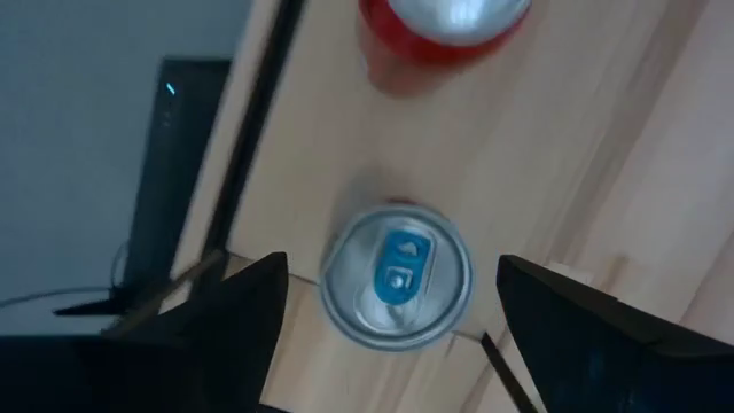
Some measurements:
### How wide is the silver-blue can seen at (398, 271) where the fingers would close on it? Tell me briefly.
The silver-blue can seen at (398, 271) measures 4.9cm across.

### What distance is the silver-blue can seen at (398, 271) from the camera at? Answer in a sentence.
The distance between the lens and the silver-blue can seen at (398, 271) is 12.0cm.

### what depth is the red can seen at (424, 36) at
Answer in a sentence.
The range from the camera to the red can seen at (424, 36) is 12.1cm.

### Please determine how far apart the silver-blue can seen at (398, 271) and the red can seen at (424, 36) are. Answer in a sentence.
The actual distance between the silver-blue can seen at (398, 271) and the red can seen at (424, 36) is close to 7.7cm.

